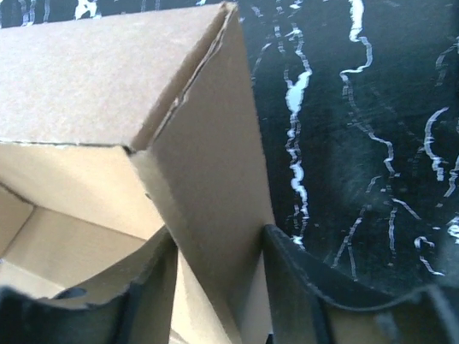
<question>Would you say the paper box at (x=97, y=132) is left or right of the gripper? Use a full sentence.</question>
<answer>The lateral correction needed for the paper box at (x=97, y=132) is to the left.</answer>
